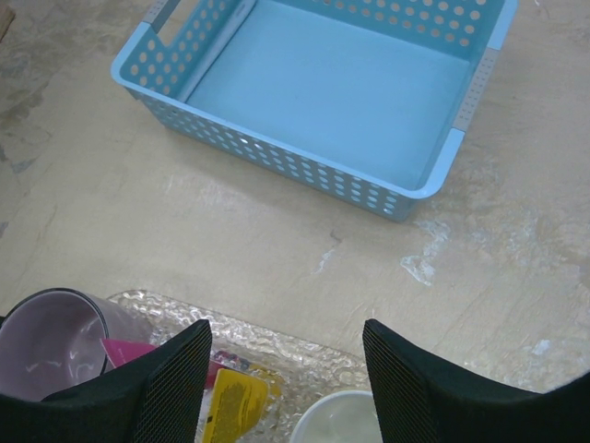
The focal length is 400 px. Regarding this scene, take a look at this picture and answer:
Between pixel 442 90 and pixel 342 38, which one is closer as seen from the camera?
pixel 442 90

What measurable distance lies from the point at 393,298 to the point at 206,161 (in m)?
0.225

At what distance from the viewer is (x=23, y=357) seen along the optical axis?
11.60 inches

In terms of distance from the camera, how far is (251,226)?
14.89 inches

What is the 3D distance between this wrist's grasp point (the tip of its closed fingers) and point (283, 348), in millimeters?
205

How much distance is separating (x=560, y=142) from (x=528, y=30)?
5.17 inches

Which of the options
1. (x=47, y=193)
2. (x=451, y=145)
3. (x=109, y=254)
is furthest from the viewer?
(x=47, y=193)

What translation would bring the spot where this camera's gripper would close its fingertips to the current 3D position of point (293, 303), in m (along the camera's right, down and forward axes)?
(0.001, 0.034, 0.205)

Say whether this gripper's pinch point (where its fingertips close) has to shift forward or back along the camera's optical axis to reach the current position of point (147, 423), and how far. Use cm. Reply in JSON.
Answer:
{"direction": "back", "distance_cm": 6.9}

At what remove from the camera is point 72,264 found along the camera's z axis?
0.385 meters

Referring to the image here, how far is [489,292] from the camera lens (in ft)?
1.102

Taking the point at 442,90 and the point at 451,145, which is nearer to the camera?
the point at 451,145

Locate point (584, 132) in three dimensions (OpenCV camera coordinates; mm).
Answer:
(270, -83, 372)

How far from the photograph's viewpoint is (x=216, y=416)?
189mm

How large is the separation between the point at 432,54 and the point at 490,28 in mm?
81

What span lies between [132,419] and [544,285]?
1.165 ft

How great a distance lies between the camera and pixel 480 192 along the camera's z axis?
0.364 meters

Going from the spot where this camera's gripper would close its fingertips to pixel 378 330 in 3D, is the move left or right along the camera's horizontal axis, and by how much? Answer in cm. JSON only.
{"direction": "right", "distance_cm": 2.9}

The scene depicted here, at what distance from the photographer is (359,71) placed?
41.8 centimetres

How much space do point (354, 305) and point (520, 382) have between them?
14.2cm

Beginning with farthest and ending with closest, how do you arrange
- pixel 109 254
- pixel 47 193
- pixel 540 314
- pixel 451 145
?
1. pixel 47 193
2. pixel 109 254
3. pixel 540 314
4. pixel 451 145

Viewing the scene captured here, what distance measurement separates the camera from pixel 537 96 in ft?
1.278

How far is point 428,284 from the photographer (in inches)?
13.52

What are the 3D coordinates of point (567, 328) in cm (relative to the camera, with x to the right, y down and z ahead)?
(22.1, 8.6, 32.0)

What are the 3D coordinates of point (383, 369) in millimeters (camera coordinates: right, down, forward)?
(25, 42, 112)

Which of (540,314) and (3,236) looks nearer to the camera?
(540,314)

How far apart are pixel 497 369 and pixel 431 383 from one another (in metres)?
0.286
